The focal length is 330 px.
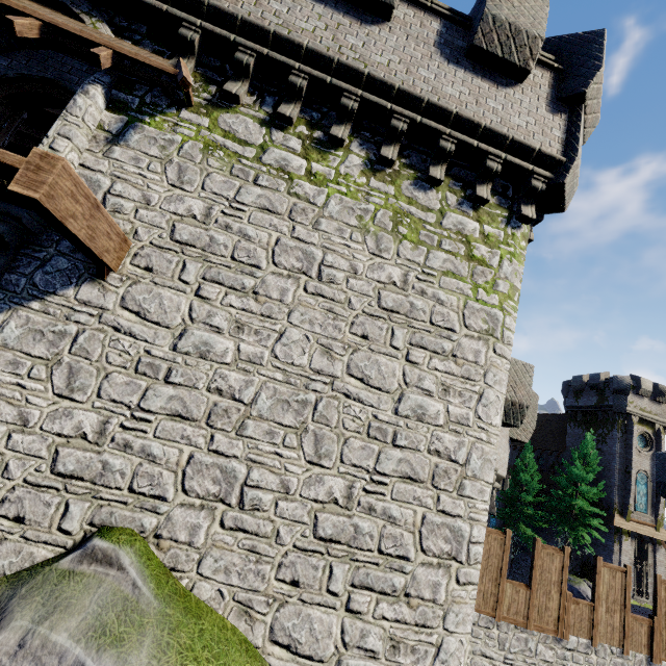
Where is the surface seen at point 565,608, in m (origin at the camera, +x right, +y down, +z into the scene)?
(6.35, 7.51, 9.09)

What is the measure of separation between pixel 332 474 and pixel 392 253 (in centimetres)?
381

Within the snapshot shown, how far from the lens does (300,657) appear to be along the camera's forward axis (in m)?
4.30

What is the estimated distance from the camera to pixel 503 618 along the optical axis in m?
8.76

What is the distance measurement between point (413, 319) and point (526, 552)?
42.7m

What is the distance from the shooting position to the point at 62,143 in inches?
199

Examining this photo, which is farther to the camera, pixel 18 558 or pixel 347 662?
pixel 347 662

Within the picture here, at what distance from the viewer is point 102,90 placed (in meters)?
5.45

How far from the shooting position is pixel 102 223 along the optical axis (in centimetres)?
429

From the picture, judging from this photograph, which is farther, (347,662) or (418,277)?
(418,277)

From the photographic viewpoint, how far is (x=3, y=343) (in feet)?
14.7

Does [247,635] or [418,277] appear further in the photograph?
[418,277]

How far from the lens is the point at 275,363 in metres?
5.11

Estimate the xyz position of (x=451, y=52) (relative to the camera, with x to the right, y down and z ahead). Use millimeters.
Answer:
(2400, -5698, 6766)

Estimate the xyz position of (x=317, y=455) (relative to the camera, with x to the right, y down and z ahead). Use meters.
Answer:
(-0.22, 1.80, 4.91)

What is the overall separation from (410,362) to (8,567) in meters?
5.84

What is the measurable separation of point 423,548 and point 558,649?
808cm

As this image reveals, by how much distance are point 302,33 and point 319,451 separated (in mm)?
7355

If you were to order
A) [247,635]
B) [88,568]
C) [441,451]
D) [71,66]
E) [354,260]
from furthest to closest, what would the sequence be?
1. [71,66]
2. [354,260]
3. [441,451]
4. [247,635]
5. [88,568]

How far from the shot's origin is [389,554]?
4.79m

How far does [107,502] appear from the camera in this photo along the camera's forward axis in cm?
429

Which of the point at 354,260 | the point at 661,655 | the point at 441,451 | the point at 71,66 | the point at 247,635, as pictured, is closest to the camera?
the point at 247,635

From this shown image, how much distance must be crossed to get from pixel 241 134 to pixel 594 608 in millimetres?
14673
